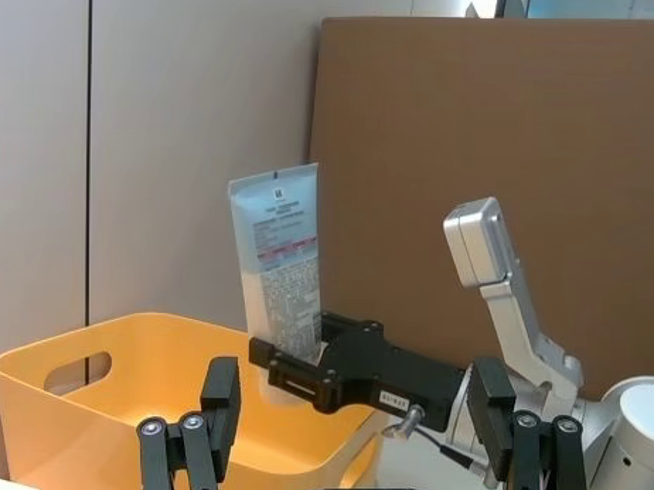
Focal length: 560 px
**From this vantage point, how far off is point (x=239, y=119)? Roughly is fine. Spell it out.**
seventy-three centimetres

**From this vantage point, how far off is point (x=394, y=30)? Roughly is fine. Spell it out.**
eighty-two centimetres

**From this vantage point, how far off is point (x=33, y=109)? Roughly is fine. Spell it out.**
forty-five centimetres

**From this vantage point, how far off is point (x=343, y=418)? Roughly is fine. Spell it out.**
fifty-two centimetres

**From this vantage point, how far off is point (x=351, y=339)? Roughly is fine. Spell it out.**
forty centimetres

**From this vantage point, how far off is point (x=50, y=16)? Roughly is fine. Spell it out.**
forty-five centimetres

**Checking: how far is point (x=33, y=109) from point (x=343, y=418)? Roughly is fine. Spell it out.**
thirty-eight centimetres

